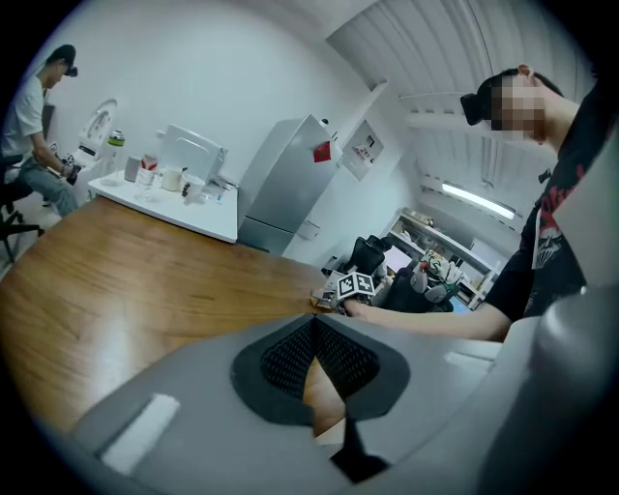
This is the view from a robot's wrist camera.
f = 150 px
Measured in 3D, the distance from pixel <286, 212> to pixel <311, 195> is 10 inches.
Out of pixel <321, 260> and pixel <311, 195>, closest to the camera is pixel <311, 195>.
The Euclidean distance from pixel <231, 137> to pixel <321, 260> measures 72 inches.
